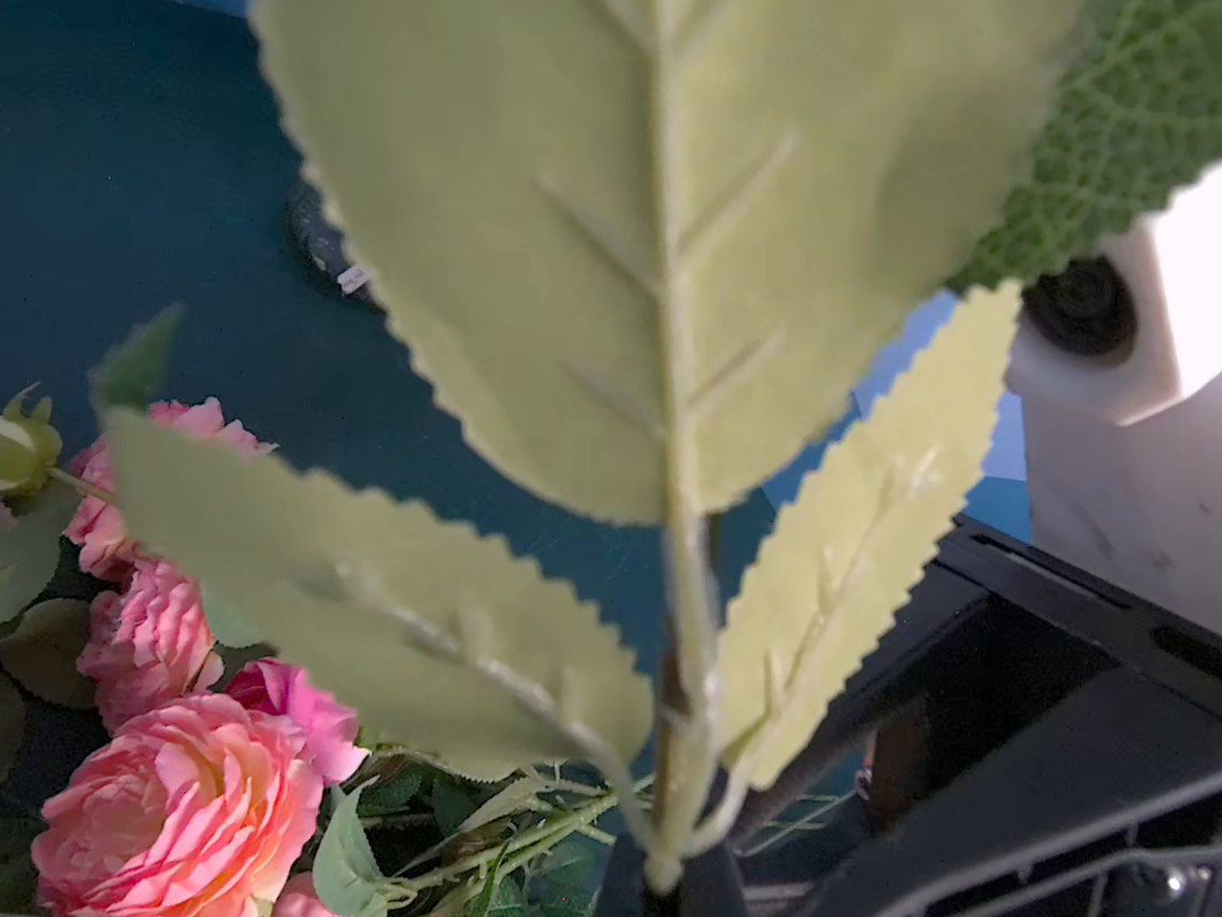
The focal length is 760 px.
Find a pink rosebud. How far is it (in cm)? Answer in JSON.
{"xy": [189, 810], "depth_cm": 20.5}
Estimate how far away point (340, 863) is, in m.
0.25
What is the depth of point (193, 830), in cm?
20.4
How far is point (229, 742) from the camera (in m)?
0.22
